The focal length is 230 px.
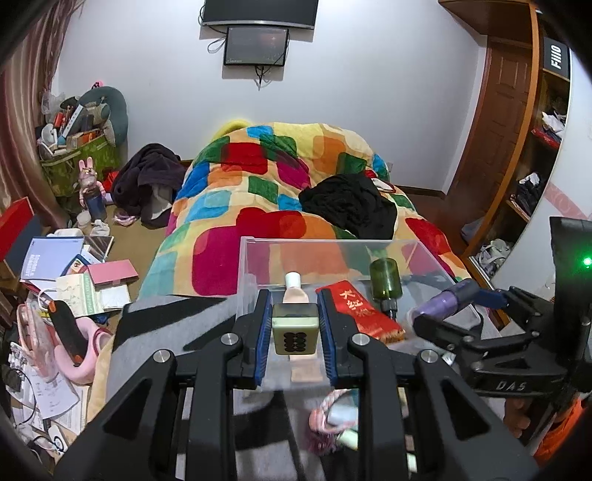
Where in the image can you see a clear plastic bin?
(255, 259)

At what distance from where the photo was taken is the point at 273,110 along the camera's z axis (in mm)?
1427

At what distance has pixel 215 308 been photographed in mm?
256

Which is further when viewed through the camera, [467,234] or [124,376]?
[467,234]

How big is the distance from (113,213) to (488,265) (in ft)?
7.030

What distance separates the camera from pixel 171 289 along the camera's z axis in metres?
0.358

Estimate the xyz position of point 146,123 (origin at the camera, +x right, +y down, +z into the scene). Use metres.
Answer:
(-1.085, -0.837, 1.229)

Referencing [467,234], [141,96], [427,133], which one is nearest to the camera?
[141,96]

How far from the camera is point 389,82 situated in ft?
4.462

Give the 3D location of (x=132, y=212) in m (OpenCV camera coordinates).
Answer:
(-0.649, -0.102, 0.726)

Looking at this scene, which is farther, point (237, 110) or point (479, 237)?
point (237, 110)

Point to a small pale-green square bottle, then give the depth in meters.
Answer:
(295, 328), 0.103 meters

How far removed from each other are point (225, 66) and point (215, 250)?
1409 mm

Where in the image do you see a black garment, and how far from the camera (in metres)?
[352,207], 0.664 metres

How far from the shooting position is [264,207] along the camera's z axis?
0.600 meters

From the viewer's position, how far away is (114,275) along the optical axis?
48.0cm

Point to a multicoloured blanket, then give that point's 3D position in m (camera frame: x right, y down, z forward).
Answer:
(259, 177), at (-0.115, -0.192, 0.691)

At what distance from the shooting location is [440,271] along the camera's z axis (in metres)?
0.255

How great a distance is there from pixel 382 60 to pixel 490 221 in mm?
1377

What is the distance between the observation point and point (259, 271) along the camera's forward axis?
29.1 centimetres

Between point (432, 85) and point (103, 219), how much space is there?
96.76 inches
